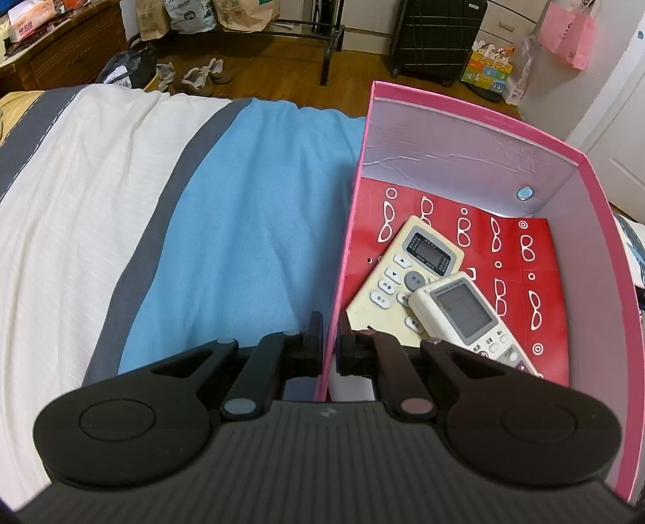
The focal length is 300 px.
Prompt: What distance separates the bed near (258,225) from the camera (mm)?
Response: Approximately 246 millimetres

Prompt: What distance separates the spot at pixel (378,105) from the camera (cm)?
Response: Approximately 20.3 centimetres

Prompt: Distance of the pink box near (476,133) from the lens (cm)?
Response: Approximately 20.6 centimetres

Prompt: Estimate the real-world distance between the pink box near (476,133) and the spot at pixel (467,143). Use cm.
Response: Approximately 1.3 centimetres

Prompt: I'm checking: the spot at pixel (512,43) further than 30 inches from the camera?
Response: Yes

